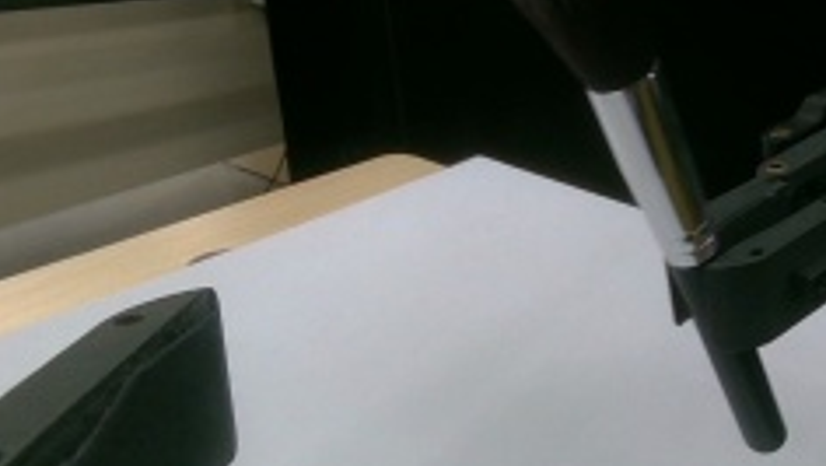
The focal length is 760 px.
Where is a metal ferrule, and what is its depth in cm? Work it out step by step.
Position in the image: (638, 117)
Endpoints: (628, 185), (686, 161)
Size in pixels = √((686 − 628)² + (185 − 161)²) = 63 px
Real size ≈ 1.2 cm
Distance = focal length × real size ÷ size in pixels = 760 × 1.2 ÷ 63 = 14.5 cm
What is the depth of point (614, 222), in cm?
56.3
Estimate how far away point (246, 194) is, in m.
2.053
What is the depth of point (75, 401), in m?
0.063
